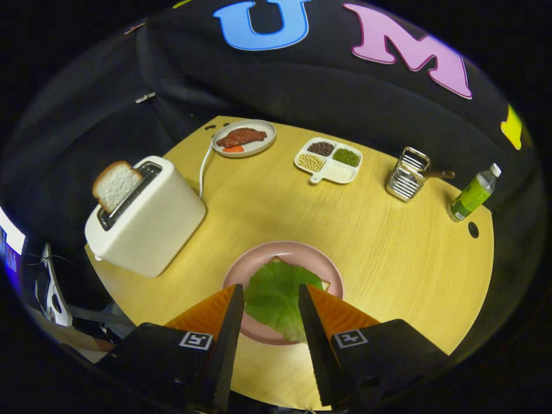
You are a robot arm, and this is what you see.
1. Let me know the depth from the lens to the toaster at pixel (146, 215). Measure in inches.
9.6
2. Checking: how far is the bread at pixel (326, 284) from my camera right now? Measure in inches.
10.6
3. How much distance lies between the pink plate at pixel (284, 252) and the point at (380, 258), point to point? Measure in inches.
7.3
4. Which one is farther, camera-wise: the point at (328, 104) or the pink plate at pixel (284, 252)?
point at (328, 104)
